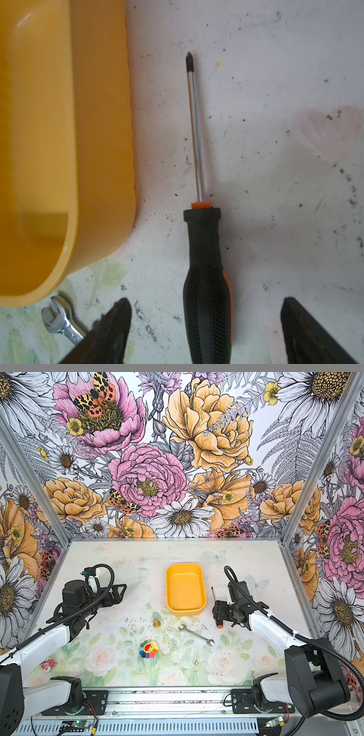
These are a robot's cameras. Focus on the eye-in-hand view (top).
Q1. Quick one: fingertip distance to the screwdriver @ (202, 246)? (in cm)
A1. Around 3.3 cm, I'd say.

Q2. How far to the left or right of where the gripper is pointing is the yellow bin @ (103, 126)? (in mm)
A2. Maybe 61 mm left.

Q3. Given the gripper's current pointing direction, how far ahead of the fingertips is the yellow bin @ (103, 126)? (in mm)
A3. The yellow bin @ (103, 126) is 62 mm ahead.

